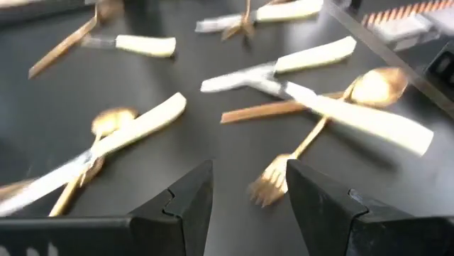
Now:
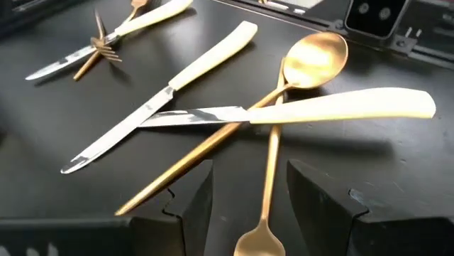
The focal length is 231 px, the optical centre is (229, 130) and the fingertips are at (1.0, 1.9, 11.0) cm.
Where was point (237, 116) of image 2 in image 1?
[306, 102]
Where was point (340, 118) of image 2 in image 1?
[372, 133]
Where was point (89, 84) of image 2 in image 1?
[227, 45]
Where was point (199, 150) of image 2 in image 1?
[266, 110]
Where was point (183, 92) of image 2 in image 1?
[281, 75]
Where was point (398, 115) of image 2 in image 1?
[404, 145]
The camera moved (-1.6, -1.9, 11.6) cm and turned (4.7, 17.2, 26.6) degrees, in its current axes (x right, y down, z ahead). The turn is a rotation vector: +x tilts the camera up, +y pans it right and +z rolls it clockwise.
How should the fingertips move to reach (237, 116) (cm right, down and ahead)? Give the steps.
Same point in image 1: (306, 102)
Lens distortion: small
With the camera's turn undone = (306, 102) rotated by (-4.7, -17.2, -26.6) degrees = (221, 107)
Shift in x = 221 − 237 = -16 px
Pixels from centre = 221 − 229 = -8 px
Depth = (focal length × move right − pixels from centre × move ahead) / shift = (231 × (-1.6) − (-8) × 11.6) / (-16) = (-369.6 − (-92.8)) / (-16) = -276.8 / (-16) = 17.3 cm
Right of the camera = (x − centre x) × depth / focal length = (237 − 229) × 17.3 / 231 = 0.6 cm
Down from the camera = (y − centre y) × depth / focal length = (116 − 130) × 17.3 / 231 = -1.0 cm
Offset = (right, down, depth) − fingertips = (0.6, -1.0, 17.3) − (1.0, 1.9, 11.0) = (-0.4, -2.9, 6.3) cm
Would closing now pinch that exact spot? no
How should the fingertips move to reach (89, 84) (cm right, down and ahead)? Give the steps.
Same point in image 1: (227, 45)
Lens distortion: small, but the point shifts too little to triangulate reliably
Estimated depth ≈ 23.4 cm
Right of the camera = (x − centre x) × depth / focal length = (89 − 229) × 23.4 / 231 = -14.2 cm
Down from the camera = (y − centre y) × depth / focal length = (84 − 130) × 23.4 / 231 = -4.7 cm
Offset = (right, down, depth) − fingertips = (-14.2, -4.7, 23.4) − (1.0, 1.9, 11.0) = (-15.2, -6.6, 12.4) cm
Would closing now pinch that exact spot? no
